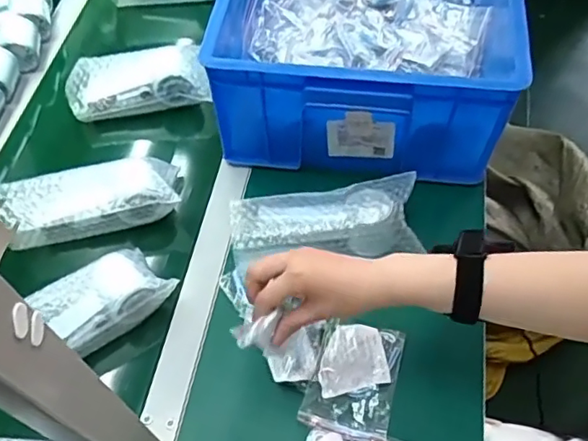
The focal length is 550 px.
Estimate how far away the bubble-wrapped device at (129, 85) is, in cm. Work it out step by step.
Edge pixels: (65, 95), (204, 69)
Physical span ≈ 19.7 cm
Span in pixels = √((204 - 65)² + (95 - 69)²) = 141 px
Distance from the camera = focal length · physical span / span in pixels = 550 · 19.7 / 141 = 76.8 cm
